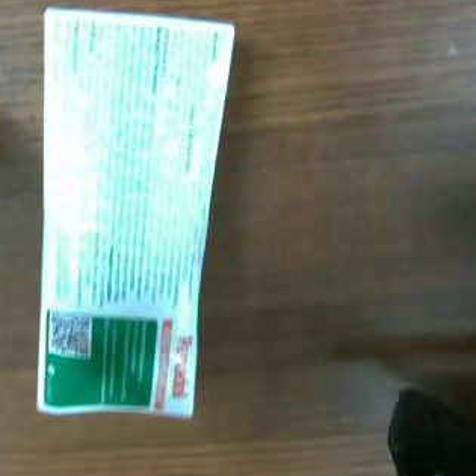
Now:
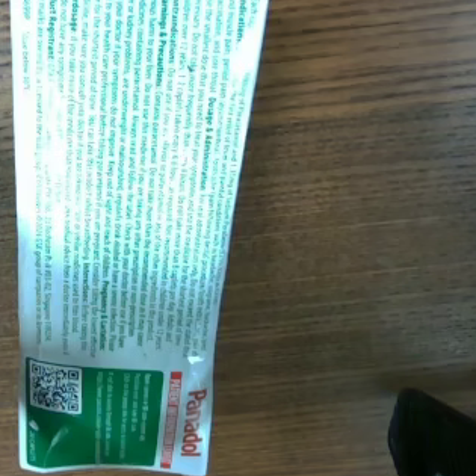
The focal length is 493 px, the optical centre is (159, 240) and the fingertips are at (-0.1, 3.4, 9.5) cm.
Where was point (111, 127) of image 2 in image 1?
[118, 127]
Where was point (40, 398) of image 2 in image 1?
[56, 345]
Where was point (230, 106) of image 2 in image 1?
[207, 112]
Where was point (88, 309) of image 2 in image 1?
[98, 268]
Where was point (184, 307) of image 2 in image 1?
[174, 267]
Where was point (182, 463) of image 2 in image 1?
[172, 404]
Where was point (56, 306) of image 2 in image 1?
[73, 266]
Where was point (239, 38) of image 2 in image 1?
[213, 62]
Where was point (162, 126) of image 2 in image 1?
[156, 126]
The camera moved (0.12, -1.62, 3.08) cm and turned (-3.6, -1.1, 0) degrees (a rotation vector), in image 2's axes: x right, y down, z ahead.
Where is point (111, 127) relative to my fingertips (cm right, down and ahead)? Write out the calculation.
Same point in image 1: (118, 127)
Lens distortion: small
Without the rotation = (118, 127) rotated by (3.6, 1.1, 0) degrees = (127, 94)
Parallax in y = 94 - 127 = -33 px
Pixels from centre = 94 - 240 = -146 px
Depth = (focal length * move down - pixels from centre * move ahead) / parallax = (493 * (-1.62) - (-146) * 3.08) / (-33) = (-798.66 - (-449.68)) / (-33) = -348.98 / (-33) = 10.6 cm
Right of the camera = (x - centre x) * depth / focal length = (111 - 159) * 10.6 / 493 = -1.0 cm
Down from the camera = (y - centre y) * depth / focal length = (127 - 240) * 10.6 / 493 = -2.4 cm
From the fingertips = (right, down, depth) - fingertips = (-1.0, -2.4, 10.6) - (-0.1, 3.4, 9.5) = (-0.9, -5.8, 1.1) cm
Would the fingertips close on that exact spot? no
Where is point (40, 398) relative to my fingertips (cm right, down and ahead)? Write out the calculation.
Same point in image 1: (56, 345)
Lens distortion: small
Without the rotation = (56, 345) rotated by (3.6, 1.1, 0) degrees = (67, 313)
Parallax in y = 313 - 398 = -85 px
Pixels from centre = 313 - 240 = 73 px
Depth = (focal length * move down - pixels from centre * move ahead) / parallax = (493 * (-1.62) - 73 * 3.08) / (-85) = (-798.66 - 224.84) / (-85) = -1023.5 / (-85) = 12.0 cm
Right of the camera = (x - centre x) * depth / focal length = (40 - 159) * 12.0 / 493 = -2.9 cm
Down from the camera = (y - centre y) * depth / focal length = (398 - 240) * 12.0 / 493 = 3.8 cm
From the fingertips = (right, down, depth) - fingertips = (-2.9, 3.8, 12.0) - (-0.1, 3.4, 9.5) = (-2.8, 0.4, 2.5) cm
Would the fingertips close on that exact spot? no
